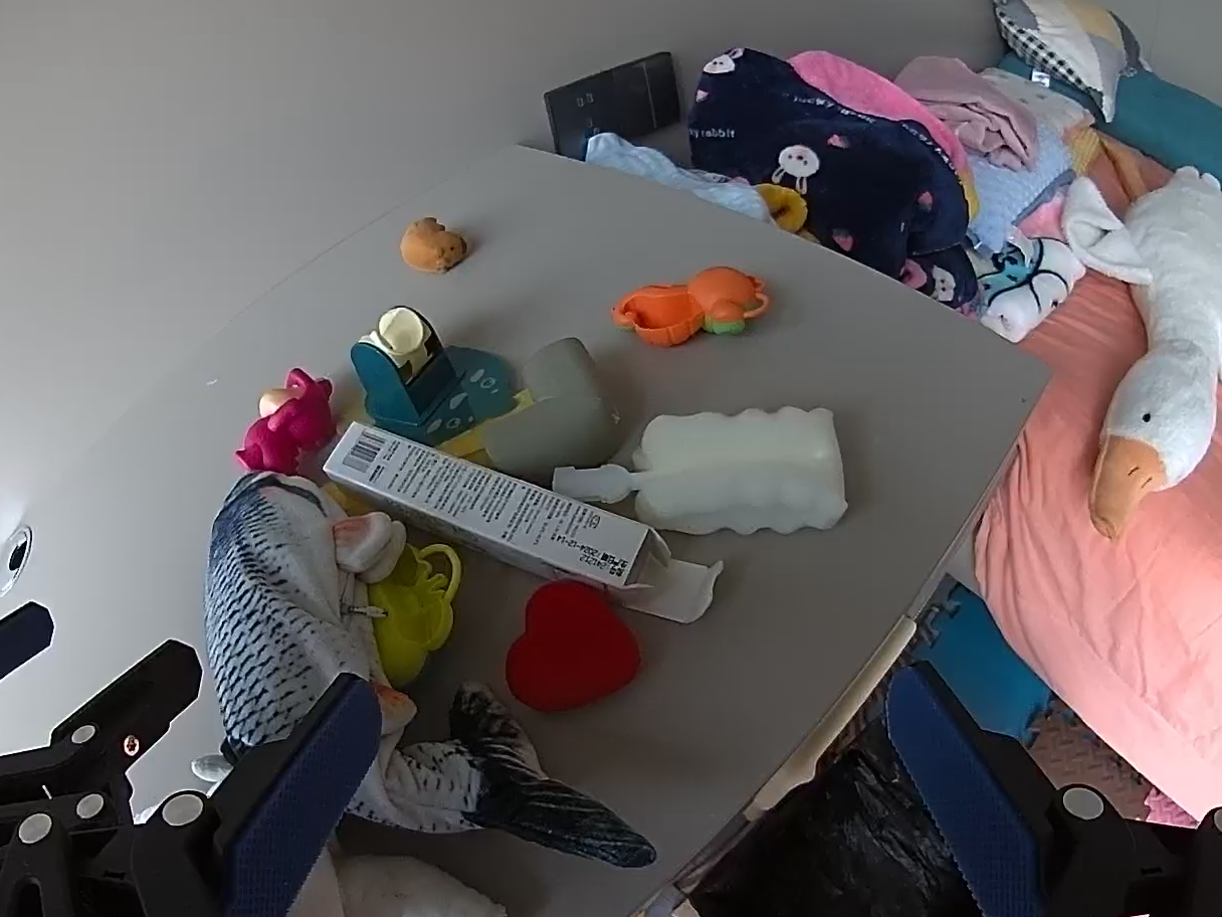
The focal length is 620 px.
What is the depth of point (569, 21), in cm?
45.6
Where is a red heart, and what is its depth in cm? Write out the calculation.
Location: (573, 653)
Edges: (506, 675), (619, 618)
Size in pixels = sqrt((619 - 506)^2 + (675 - 618)^2) = 127 px
True size: about 4.5 cm
Depth = focal length * true size / size in pixels = 620 * 4.5 / 127 = 22.0 cm
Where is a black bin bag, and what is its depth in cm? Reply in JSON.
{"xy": [841, 903], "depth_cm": 68.8}
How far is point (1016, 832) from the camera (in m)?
0.062
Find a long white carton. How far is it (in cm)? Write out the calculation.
Location: (551, 535)
Edges: (506, 562), (534, 485)
Size in pixels = sqrt((534 - 506)^2 + (562 - 485)^2) = 82 px
True size: about 3.1 cm
Depth = focal length * true size / size in pixels = 620 * 3.1 / 82 = 23.4 cm
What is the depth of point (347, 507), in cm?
25.6
